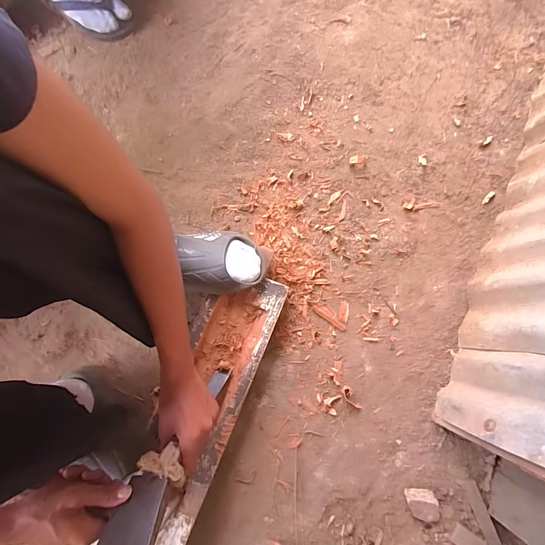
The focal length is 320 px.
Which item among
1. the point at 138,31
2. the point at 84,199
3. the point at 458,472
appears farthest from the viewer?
the point at 138,31

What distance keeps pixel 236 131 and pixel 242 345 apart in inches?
18.41

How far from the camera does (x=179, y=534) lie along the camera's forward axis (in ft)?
1.646

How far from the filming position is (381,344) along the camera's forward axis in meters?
0.632

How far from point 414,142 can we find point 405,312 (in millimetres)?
381

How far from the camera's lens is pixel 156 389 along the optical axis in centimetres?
59.4

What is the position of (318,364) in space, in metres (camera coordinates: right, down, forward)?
(0.088, 0.176, 0.619)

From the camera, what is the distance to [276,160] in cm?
70.6

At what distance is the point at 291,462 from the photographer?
57.8 centimetres

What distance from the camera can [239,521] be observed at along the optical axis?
561 millimetres

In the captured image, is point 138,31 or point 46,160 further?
point 138,31

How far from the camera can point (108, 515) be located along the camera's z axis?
0.383 metres

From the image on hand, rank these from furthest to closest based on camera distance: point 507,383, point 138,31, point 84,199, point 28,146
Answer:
point 138,31 → point 507,383 → point 84,199 → point 28,146

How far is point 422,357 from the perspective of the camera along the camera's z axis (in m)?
0.631

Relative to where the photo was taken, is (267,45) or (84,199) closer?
(84,199)

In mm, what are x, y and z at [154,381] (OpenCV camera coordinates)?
(-224, 207, 602)

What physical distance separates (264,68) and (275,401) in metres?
0.729

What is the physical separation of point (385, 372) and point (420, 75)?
67.6 centimetres

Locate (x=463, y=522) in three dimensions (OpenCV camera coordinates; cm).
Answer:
(33.2, 43.5, 58.0)

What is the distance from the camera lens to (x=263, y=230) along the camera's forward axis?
66.8cm

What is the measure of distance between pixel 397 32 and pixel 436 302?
648 millimetres

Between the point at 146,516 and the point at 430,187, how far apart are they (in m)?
0.752

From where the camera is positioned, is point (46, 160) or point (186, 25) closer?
point (46, 160)
